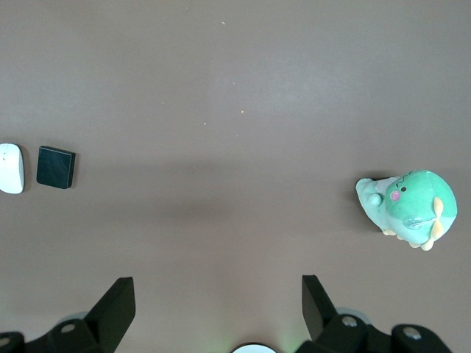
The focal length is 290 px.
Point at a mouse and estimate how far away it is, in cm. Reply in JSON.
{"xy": [9, 168], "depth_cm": 62.2}
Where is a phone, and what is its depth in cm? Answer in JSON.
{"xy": [57, 166], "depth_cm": 61.9}
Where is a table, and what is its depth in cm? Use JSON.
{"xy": [218, 287], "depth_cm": 68.0}
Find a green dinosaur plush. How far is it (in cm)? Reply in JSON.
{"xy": [402, 209], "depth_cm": 46.0}
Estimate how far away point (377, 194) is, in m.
0.528
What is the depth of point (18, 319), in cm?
72.6
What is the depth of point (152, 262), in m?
0.675
